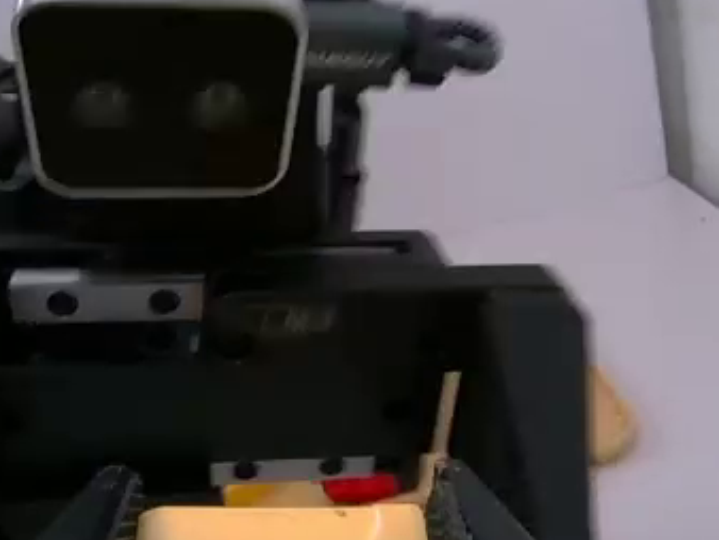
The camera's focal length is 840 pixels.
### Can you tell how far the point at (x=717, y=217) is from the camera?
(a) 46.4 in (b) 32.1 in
b

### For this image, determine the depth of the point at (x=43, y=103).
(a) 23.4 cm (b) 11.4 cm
b

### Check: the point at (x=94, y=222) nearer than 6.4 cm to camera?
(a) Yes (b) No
b

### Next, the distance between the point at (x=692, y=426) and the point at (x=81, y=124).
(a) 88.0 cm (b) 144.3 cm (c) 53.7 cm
c

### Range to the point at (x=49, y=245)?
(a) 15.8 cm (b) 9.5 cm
a

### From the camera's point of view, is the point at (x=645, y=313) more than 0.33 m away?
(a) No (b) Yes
b

